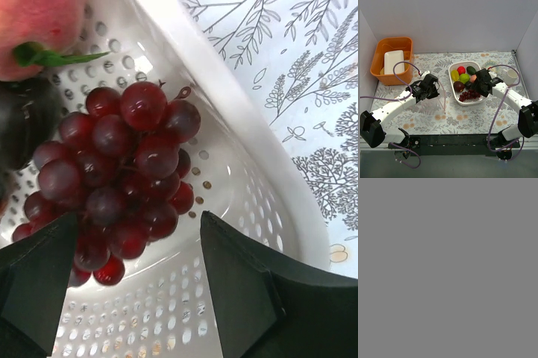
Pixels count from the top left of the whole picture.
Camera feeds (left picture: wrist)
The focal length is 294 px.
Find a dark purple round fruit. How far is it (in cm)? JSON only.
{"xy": [7, 120], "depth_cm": 14.7}
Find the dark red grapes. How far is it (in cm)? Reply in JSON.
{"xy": [119, 165], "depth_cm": 15.5}
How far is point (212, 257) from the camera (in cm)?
12.6
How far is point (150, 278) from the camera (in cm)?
22.3
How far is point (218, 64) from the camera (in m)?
0.085
